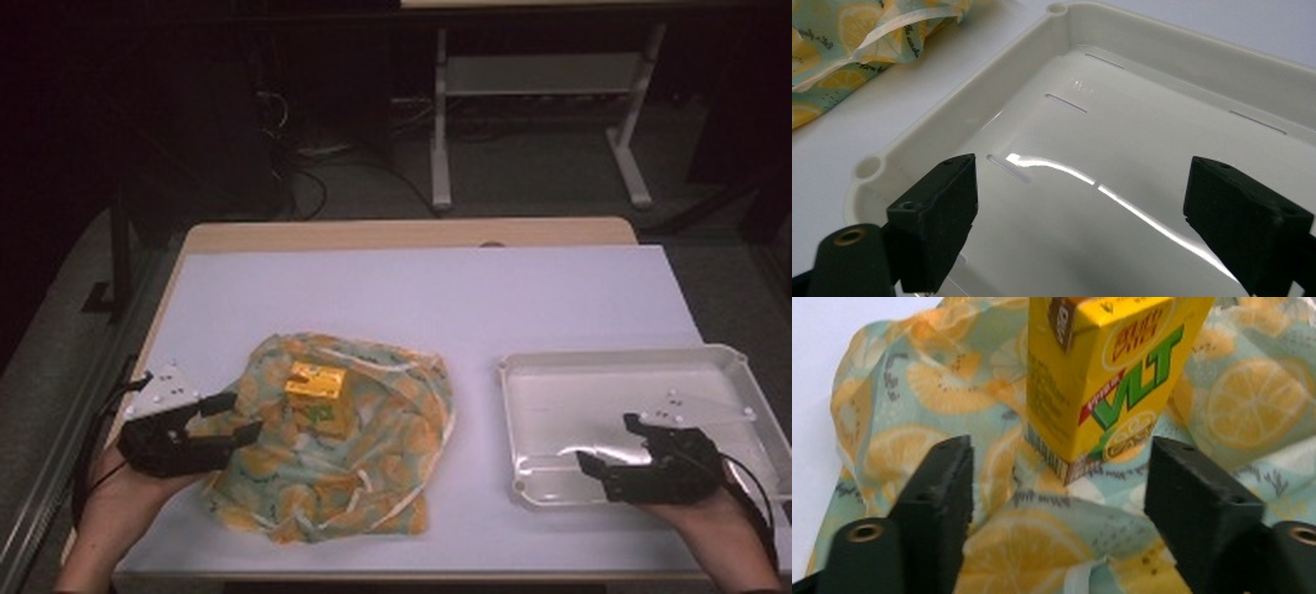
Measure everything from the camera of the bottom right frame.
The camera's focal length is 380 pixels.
Input: What's the range from the camera to the lemon-print cloth bag at x=1259, y=406 in centimeters?
Output: 18.9 cm
Input: In this picture, how far from the camera is point x=1212, y=421 in centimeters?
Output: 20.8 cm
Input: What is the distance between the camera and the yellow juice carton at x=1111, y=346 in centimeters?
Output: 13.8 cm
Input: Measure the straight-line distance from the yellow juice carton at x=1111, y=346 to the lemon-print cloth bag at x=1259, y=406. Answer in centimeters.
Output: 9.5 cm
Input: How far from the camera would you say point x=1217, y=541 is in centimeters?
Output: 7.4 cm
